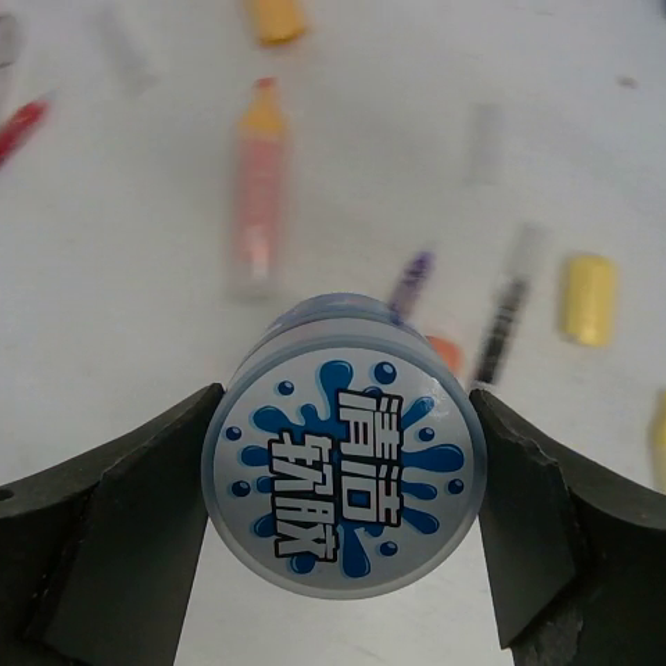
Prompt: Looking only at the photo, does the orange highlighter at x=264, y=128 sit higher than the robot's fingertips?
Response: yes

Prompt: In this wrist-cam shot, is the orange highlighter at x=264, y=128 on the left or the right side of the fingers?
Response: left

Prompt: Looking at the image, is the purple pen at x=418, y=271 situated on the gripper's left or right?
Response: right

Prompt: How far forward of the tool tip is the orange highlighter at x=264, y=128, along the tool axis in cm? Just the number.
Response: 15.6

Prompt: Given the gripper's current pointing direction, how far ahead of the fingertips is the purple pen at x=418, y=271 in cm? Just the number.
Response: 11.6

